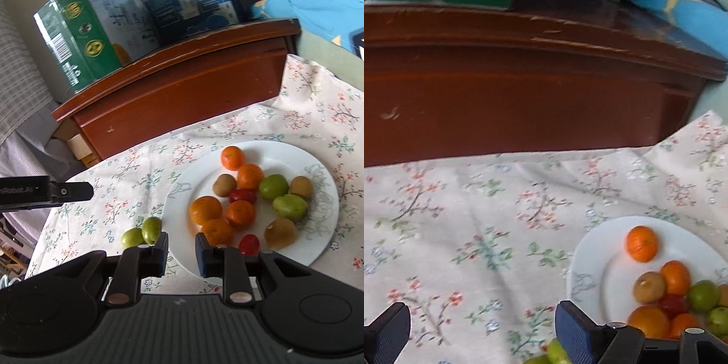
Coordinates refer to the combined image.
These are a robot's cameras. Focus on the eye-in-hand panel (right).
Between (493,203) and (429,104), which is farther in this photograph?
(493,203)

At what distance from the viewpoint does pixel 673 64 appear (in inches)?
14.33

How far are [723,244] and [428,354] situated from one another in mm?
339

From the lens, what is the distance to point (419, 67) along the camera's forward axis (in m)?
0.268

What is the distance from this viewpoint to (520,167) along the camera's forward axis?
0.368 metres

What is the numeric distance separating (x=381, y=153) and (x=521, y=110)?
141mm

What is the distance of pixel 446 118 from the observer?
31.6 centimetres

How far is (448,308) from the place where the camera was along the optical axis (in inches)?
9.43

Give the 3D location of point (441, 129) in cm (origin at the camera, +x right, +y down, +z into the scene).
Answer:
(-9.6, -5.0, 32.1)

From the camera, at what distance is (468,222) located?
0.307 metres

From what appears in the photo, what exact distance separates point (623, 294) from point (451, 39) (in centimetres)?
24.7

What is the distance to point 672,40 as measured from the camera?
1.206 feet

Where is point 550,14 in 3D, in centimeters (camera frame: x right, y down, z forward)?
(0.9, -14.5, 28.8)

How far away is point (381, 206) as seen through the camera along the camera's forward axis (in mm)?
293

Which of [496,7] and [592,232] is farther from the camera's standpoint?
[592,232]

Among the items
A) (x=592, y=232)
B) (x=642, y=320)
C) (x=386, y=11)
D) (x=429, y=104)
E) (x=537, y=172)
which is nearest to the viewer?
(x=386, y=11)

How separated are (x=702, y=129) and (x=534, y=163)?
213 mm

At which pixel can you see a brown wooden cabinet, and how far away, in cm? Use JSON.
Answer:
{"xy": [493, 102], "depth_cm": 32.7}
